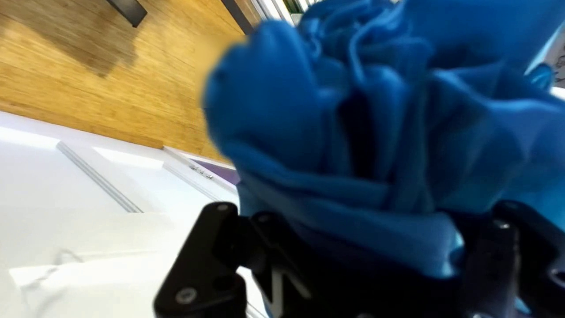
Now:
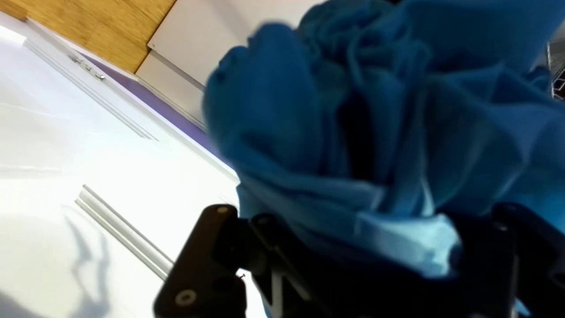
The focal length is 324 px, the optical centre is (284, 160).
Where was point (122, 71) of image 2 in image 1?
[227, 166]
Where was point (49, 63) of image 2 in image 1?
[177, 176]
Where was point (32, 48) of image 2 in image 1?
[167, 167]
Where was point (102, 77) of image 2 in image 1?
[211, 177]
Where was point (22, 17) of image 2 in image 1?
[161, 146]
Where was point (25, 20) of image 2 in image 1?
[162, 148]
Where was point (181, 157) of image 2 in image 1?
hidden
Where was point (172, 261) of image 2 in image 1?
hidden
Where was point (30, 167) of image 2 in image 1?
[165, 248]
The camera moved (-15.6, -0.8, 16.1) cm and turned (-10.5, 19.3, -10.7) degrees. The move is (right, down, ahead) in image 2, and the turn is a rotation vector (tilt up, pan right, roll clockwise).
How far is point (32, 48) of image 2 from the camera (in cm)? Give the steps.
Same point in image 1: (167, 167)
Lens distortion: small
Without the rotation = (167, 167) rotated by (10.5, -19.3, 10.7) degrees = (23, 63)
Shift in y = 63 - 48 = 15 px
Pixels from centre = 63 - 160 = -97 px
Depth = (focal length * move down - pixels from centre * move ahead) / shift = (324 * (-0.8) - (-97) * 16.1) / 15 = (-259.2 - (-1561.7)) / 15 = 1302.5 / 15 = 86.8 cm
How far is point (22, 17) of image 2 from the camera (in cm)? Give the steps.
Same point in image 1: (161, 146)
Lens distortion: small
Without the rotation = (161, 146) rotated by (10.5, -19.3, 10.7) degrees = (17, 34)
Shift in y = 34 - 17 = 17 px
Pixels from centre = 34 - 160 = -126 px
Depth = (focal length * move down - pixels from centre * move ahead) / shift = (324 * (-0.8) - (-126) * 16.1) / 17 = (-259.2 - (-2028.6)) / 17 = 1769.4 / 17 = 104.1 cm
